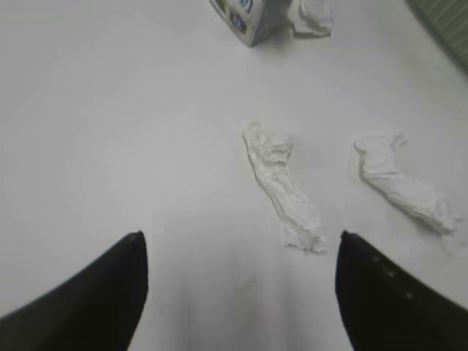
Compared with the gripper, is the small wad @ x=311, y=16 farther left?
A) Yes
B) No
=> B
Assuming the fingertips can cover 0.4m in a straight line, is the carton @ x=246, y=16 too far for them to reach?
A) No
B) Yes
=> A
